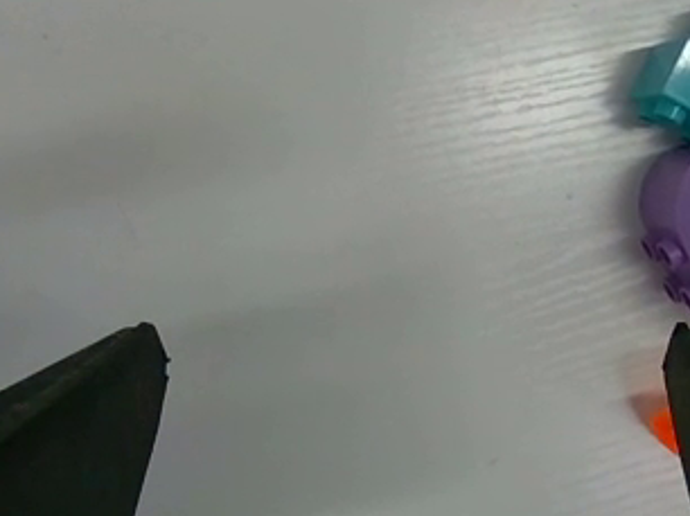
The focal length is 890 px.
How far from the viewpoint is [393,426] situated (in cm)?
29.2

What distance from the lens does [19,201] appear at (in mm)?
283

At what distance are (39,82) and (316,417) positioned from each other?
0.135 m

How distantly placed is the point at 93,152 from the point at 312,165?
2.63 inches

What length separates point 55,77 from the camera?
27.9 cm

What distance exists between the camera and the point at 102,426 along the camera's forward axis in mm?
130

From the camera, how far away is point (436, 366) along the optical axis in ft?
0.948

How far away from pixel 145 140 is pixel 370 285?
0.083 m

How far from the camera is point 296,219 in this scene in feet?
0.929

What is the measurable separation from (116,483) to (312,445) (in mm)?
161

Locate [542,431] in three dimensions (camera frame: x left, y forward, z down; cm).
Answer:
(-6.6, 29.1, 5.8)

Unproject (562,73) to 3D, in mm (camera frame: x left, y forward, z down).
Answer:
(-70, 277, -59)

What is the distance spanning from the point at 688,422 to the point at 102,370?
0.088m

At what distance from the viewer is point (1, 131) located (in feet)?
0.921

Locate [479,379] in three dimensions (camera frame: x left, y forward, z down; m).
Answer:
(-0.044, 0.289, 0.040)

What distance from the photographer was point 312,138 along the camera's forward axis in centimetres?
28.0

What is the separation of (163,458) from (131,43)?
13.1cm

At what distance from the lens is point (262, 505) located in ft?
0.968
